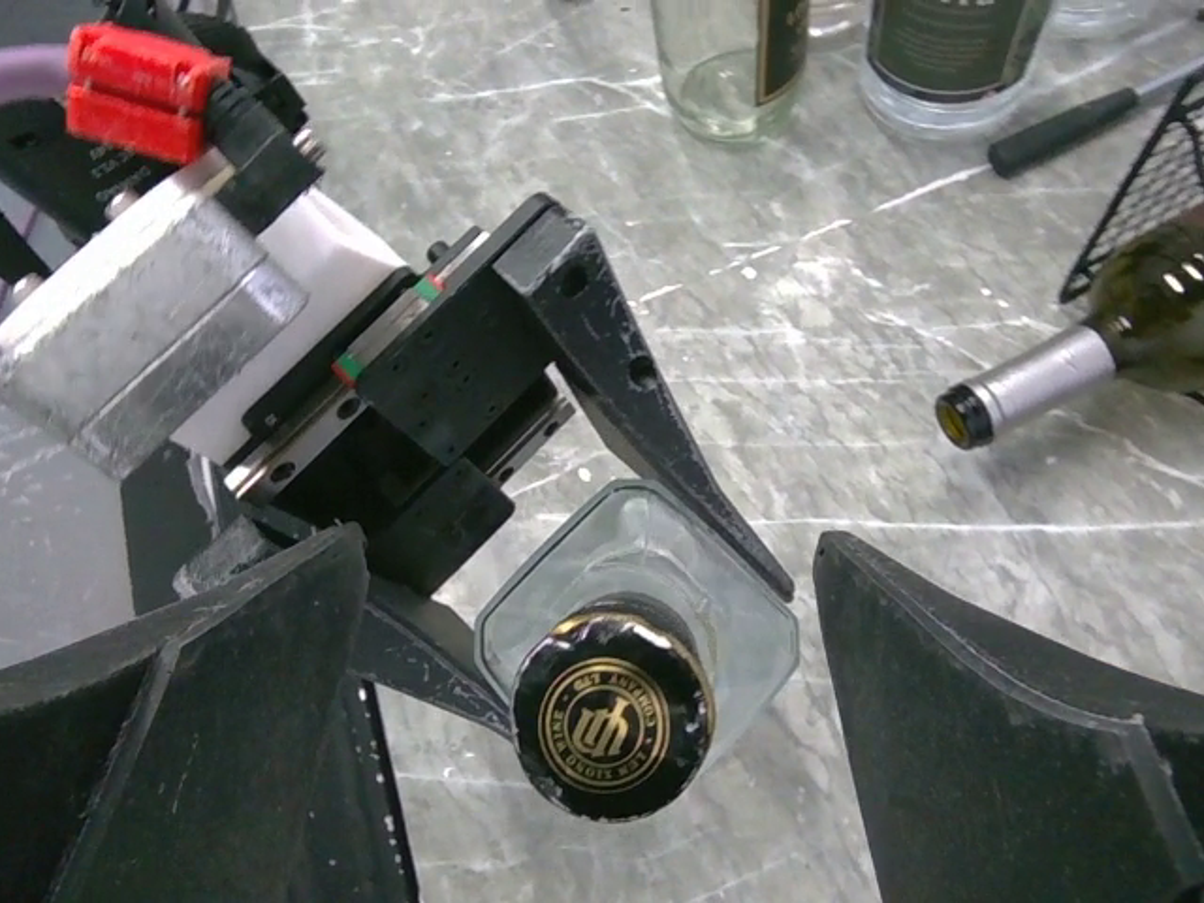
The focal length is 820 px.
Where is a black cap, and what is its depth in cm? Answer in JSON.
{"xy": [616, 691], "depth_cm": 11.1}
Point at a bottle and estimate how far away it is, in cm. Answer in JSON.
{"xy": [1197, 309], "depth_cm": 33.2}
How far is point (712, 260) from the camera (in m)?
0.454
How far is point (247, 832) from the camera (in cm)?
10.4
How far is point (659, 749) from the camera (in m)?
0.110
